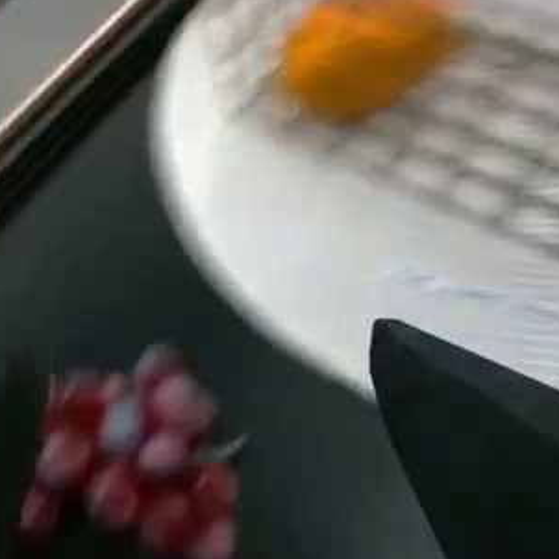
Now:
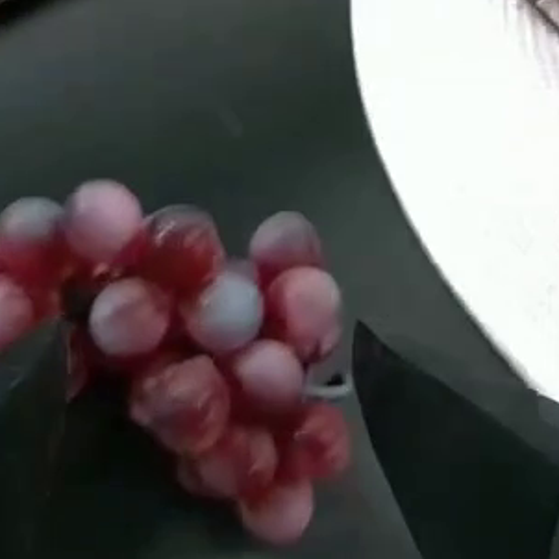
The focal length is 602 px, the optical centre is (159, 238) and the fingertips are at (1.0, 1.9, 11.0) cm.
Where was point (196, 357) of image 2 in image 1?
[110, 467]
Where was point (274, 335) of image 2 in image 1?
[158, 430]
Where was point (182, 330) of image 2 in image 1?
[99, 450]
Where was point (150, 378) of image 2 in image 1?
[88, 488]
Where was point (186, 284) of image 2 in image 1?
[89, 423]
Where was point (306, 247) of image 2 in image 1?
[169, 363]
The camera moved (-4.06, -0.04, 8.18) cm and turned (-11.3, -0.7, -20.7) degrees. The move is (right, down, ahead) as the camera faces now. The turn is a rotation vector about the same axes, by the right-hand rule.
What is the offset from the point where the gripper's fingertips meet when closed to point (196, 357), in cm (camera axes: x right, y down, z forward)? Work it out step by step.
Same point in image 1: (110, 467)
Lens distortion: small
Corrected for the turn = (110, 467) rotated by (11.3, 0.7, 20.7) degrees = (66, 313)
Parallax in x = 66 - 196 = -130 px
Pixels from centre = 66 - 159 = -93 px
Depth = (focal length * move right - pixels from centre * move ahead) / parallax = (602 * (-4.06) - (-93) * 8.18) / (-130) = (-2444.12 - (-760.74)) / (-130) = -1683.38 / (-130) = 12.9 cm
Right of the camera = (x - centre x) * depth / focal length = (196 - 159) * 12.9 / 602 = 0.8 cm
Down from the camera = (y - centre y) * depth / focal length = (357 - 238) * 12.9 / 602 = 2.6 cm
Offset = (right, down, depth) - fingertips = (0.8, 2.6, 12.9) - (1.0, 1.9, 11.0) = (-0.2, 0.7, 1.9) cm
Would closing now pinch that exact spot? no
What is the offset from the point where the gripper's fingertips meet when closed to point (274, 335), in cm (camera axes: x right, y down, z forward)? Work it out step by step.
Same point in image 1: (158, 430)
Lens distortion: small
Corrected for the turn = (158, 430) rotated by (11.3, 0.7, 20.7) degrees = (121, 297)
Parallax in x = 121 - 274 = -153 px
Pixels from centre = 121 - 159 = -38 px
Depth = (focal length * move right - pixels from centre * move ahead) / parallax = (602 * (-4.06) - (-38) * 8.18) / (-153) = (-2444.12 - (-310.84)) / (-153) = -2133.28 / (-153) = 13.9 cm
Right of the camera = (x - centre x) * depth / focal length = (274 - 159) * 13.9 / 602 = 2.7 cm
Down from the camera = (y - centre y) * depth / focal length = (335 - 238) * 13.9 / 602 = 2.2 cm
Offset = (right, down, depth) - fingertips = (2.7, 2.2, 13.9) - (1.0, 1.9, 11.0) = (1.7, 0.3, 2.9) cm
Would closing now pinch that exact spot? no
